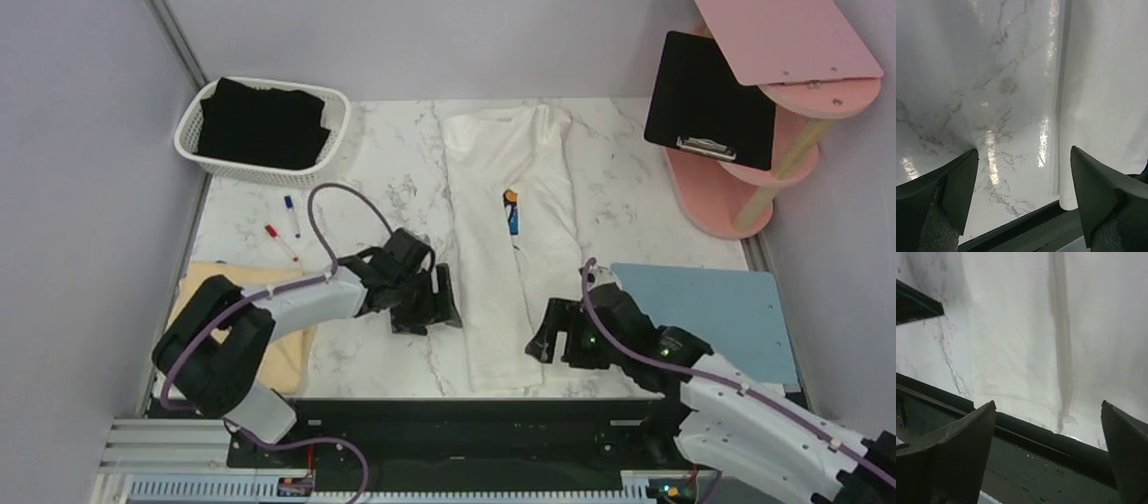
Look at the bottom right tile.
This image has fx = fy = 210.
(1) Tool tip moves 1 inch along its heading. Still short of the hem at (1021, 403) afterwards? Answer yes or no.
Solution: yes
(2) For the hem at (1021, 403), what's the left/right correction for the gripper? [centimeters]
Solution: For the hem at (1021, 403): 3.1 centimeters to the left.
